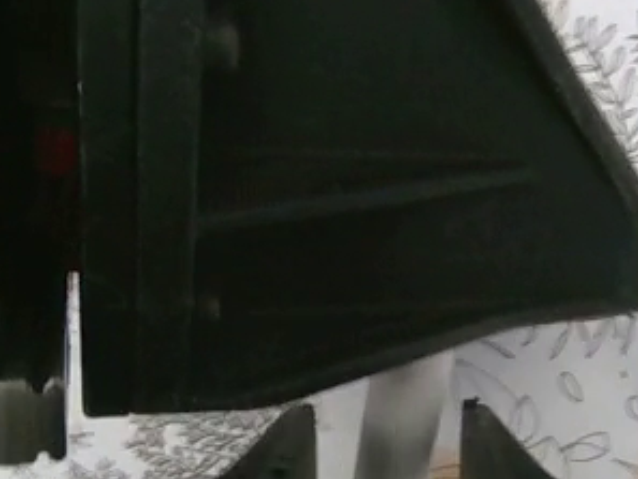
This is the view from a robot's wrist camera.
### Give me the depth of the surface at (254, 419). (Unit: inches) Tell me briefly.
The surface at (254, 419) sits about 8.5 inches away.

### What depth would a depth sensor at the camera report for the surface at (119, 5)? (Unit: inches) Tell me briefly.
Approximately 2.8 inches.

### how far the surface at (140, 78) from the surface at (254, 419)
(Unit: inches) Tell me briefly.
roughly 6.1 inches

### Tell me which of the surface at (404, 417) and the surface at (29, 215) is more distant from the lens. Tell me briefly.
Probably the surface at (404, 417).

